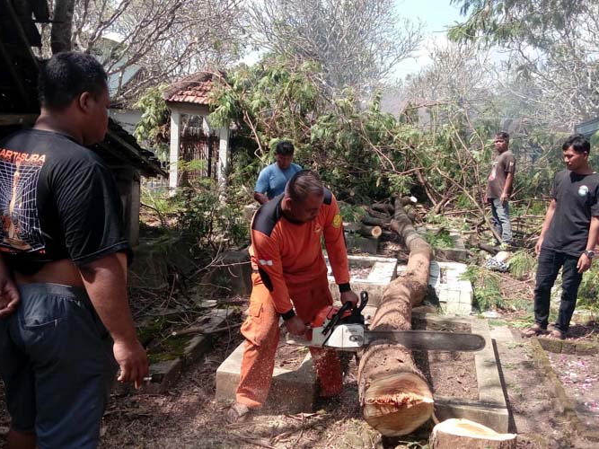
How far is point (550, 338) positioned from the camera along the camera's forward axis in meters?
4.85

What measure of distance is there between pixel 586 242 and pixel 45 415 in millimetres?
4484

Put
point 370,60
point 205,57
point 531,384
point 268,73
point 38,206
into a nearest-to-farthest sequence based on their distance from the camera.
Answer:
point 38,206, point 531,384, point 268,73, point 205,57, point 370,60

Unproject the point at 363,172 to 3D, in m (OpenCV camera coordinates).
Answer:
(1.41, -1.14, 11.06)

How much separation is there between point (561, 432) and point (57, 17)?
6077 mm

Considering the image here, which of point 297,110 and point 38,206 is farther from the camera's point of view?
point 297,110

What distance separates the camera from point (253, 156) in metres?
11.8

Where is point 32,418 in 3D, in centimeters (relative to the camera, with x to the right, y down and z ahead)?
(-110, 80, 208)

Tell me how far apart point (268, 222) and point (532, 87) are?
73.4 ft

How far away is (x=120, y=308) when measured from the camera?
181 centimetres

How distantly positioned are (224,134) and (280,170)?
19.8 feet

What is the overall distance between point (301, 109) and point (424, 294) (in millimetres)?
6099

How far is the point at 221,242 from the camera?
721 centimetres

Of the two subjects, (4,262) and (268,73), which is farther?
(268,73)

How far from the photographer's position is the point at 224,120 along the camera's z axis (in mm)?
10884

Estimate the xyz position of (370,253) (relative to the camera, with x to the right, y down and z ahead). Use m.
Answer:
(1.16, 0.48, 8.20)

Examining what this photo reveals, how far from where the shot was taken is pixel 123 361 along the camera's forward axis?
6.06ft

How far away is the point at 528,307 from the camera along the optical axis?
19.5 feet

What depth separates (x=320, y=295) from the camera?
357cm

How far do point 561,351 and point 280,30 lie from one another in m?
22.8

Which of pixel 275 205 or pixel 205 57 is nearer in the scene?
pixel 275 205

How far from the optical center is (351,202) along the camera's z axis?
35.3 ft

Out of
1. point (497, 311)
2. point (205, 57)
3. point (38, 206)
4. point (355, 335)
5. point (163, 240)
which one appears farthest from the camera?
point (205, 57)
